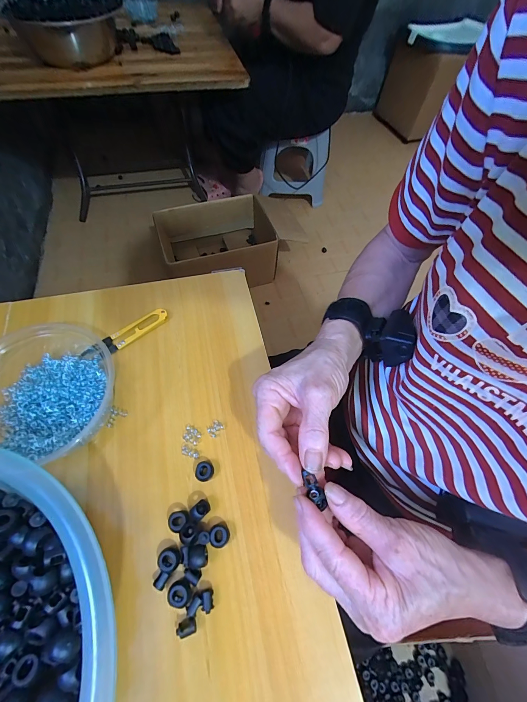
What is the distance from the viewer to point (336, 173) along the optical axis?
1.435m

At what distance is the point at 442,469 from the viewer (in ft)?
0.851

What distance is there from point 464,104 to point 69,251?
120.5cm

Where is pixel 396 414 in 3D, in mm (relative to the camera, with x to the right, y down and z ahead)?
(140, 67, 310)

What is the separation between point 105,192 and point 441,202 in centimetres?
146.0

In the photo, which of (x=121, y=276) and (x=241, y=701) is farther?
(x=121, y=276)

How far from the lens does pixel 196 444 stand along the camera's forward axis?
29.8 centimetres

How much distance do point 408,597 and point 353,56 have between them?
1259 mm

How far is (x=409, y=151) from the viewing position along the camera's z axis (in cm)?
161.2

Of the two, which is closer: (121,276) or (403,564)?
(403,564)

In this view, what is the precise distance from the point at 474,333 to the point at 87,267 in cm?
116.6

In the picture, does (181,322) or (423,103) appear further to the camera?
(423,103)

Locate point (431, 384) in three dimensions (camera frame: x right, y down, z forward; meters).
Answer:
(0.142, 0.029, 0.250)

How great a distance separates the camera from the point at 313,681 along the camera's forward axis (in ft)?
0.717

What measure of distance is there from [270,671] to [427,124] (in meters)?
2.163

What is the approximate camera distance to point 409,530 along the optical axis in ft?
0.652

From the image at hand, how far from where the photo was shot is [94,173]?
1.349m

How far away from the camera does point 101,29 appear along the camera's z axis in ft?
2.386

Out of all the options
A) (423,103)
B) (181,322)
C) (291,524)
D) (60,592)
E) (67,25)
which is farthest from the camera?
(423,103)

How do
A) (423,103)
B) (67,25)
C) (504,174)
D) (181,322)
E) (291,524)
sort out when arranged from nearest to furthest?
(504,174) → (291,524) → (181,322) → (67,25) → (423,103)

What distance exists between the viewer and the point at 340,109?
1038 millimetres

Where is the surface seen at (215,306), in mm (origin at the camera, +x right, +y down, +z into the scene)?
(-63, -59, 389)

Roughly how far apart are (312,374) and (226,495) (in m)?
0.142
